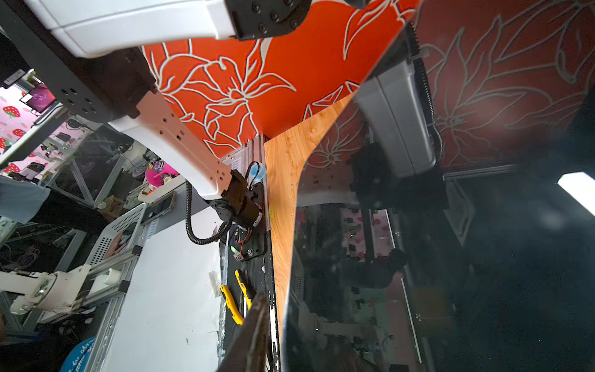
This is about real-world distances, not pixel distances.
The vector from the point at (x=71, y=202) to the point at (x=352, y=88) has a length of 2879 mm.
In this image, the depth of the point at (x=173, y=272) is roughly 569 mm.
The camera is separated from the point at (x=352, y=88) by 676 mm.
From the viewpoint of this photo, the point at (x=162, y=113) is 299 mm away.
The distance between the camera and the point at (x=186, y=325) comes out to 461 mm.
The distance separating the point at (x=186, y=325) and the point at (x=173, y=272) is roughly 159 mm.
